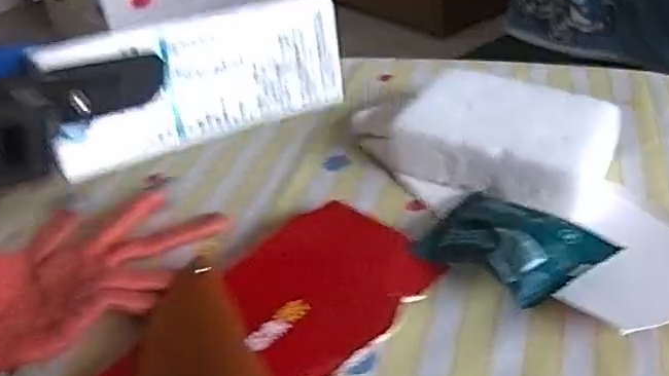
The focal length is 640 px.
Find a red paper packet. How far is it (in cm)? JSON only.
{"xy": [319, 291], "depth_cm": 26.1}
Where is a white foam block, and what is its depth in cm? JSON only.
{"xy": [525, 143], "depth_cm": 28.3}
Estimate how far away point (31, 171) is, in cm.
12.5
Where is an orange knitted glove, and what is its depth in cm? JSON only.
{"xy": [10, 310], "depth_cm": 26.8}
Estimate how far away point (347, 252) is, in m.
0.277
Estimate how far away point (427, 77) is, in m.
0.408
